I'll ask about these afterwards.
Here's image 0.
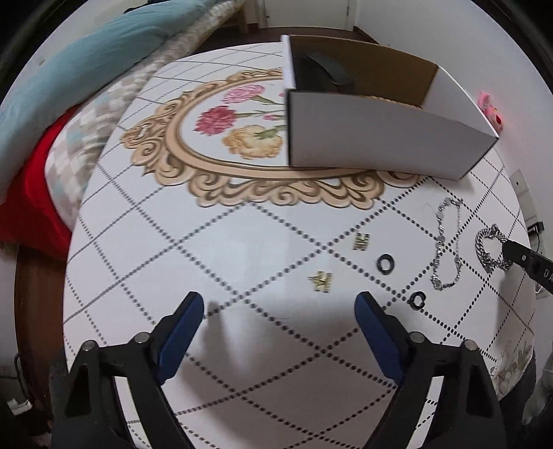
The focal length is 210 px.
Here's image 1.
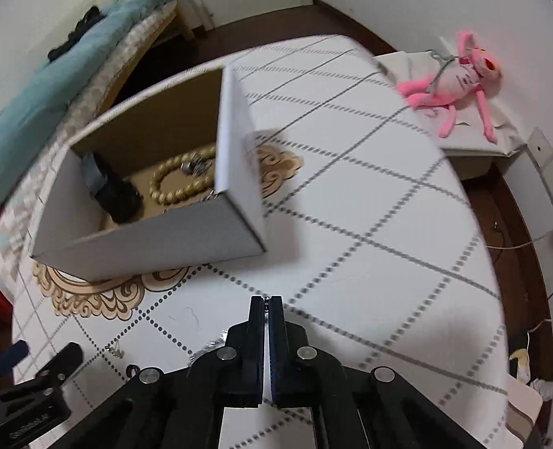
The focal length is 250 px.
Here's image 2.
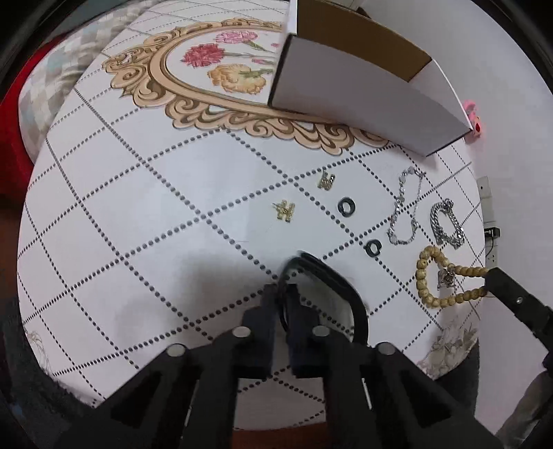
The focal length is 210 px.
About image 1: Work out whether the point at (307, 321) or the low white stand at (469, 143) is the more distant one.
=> It's the low white stand at (469, 143).
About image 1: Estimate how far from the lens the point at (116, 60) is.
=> The camera is 0.596 metres from the point at (116, 60).
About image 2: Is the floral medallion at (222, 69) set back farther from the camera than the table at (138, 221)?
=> yes
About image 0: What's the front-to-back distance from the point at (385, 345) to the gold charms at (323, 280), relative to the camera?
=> I'd say 0.060 metres.
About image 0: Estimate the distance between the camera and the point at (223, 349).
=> The camera is 0.119 metres from the point at (223, 349).
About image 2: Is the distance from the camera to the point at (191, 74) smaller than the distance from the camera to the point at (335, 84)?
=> no
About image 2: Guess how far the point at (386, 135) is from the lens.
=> It's 0.164 metres away.
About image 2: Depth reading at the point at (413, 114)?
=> 0.126 metres or so.
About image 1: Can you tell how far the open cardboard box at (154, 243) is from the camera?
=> It's about 0.128 metres away.
